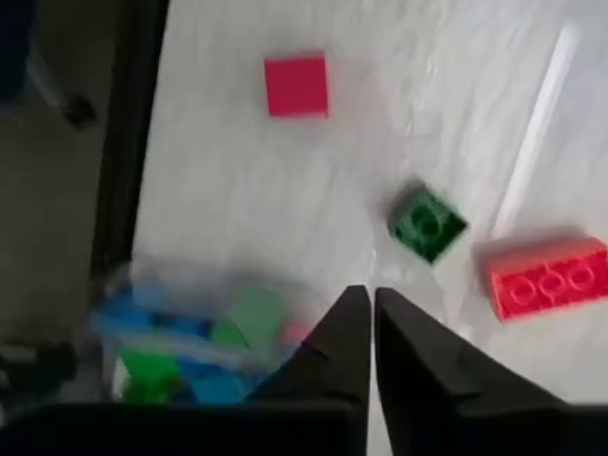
* **Image-frame vertical shift to point the gripper at the small red block at (x=299, y=85):** Up.
* **lateral correction for the red long block at (x=549, y=276):** 11.5 centimeters to the right.
* **fingertip-to-small red block at (x=299, y=85) lateral offset:** 2.4 centimeters to the left.
* **the small green block at (x=424, y=224) left-right relation to gripper:** Right.
* **fingertip plane to the small green block at (x=424, y=224):** 14.3 centimeters.
